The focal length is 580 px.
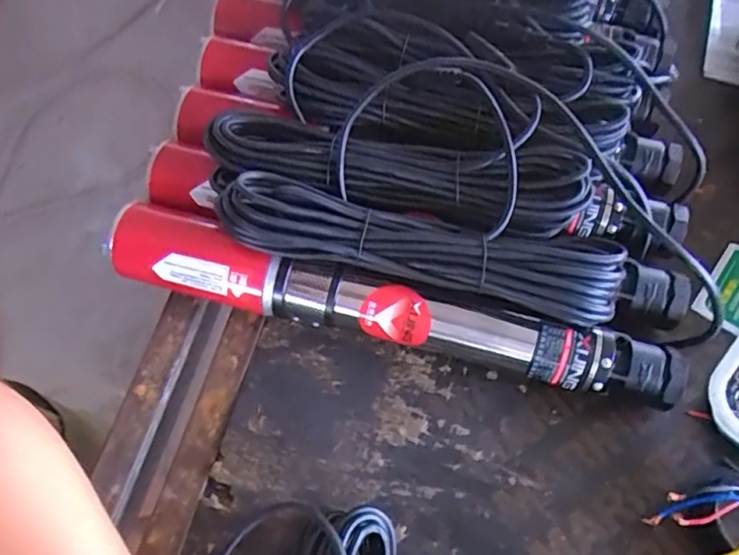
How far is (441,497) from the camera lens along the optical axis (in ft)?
1.64

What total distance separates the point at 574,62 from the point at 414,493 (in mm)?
440

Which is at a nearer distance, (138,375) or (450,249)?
(450,249)

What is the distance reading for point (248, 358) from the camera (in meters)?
0.56

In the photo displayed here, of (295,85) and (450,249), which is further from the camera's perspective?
(295,85)

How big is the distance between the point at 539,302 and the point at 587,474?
0.506 feet

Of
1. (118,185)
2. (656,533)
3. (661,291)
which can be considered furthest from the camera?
(118,185)

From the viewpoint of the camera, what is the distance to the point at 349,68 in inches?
23.15

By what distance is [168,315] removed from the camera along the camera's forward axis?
1.920 ft

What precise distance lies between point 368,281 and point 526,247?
0.14 meters

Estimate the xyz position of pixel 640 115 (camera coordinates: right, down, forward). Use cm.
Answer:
(29.0, -17.3, 62.0)

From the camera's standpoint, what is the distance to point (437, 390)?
0.54 meters

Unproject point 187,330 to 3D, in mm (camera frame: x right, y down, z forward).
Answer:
(-182, 53, 580)

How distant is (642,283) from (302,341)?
0.33 meters

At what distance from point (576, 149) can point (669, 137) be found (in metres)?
0.16

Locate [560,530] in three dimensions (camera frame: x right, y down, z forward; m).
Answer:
(0.160, 0.212, 0.486)

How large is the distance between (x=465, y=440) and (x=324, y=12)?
0.45 m

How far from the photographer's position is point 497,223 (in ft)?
1.70

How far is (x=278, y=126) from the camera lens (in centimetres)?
56.5

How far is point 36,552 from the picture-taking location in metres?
0.29

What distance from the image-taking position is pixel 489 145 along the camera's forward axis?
1.793ft

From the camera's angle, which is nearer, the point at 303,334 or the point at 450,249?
the point at 450,249

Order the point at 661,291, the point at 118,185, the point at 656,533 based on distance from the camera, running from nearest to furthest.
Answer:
1. the point at 656,533
2. the point at 661,291
3. the point at 118,185
